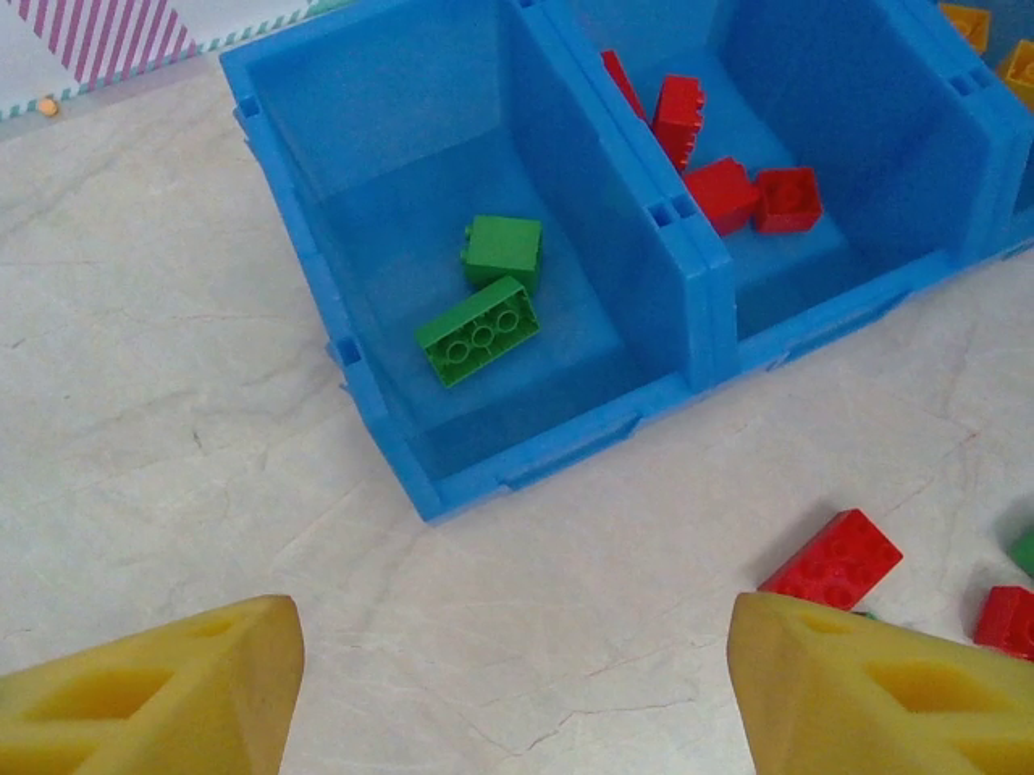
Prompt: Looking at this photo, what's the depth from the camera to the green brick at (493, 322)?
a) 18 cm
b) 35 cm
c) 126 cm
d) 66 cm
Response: b) 35 cm

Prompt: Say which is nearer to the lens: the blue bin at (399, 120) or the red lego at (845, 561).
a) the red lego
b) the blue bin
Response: a) the red lego

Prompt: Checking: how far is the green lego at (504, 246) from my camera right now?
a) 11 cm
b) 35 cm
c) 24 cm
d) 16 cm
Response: b) 35 cm

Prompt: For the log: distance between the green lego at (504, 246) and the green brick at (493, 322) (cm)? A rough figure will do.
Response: 4 cm.

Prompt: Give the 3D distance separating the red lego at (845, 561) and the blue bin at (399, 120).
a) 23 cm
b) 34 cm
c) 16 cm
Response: b) 34 cm

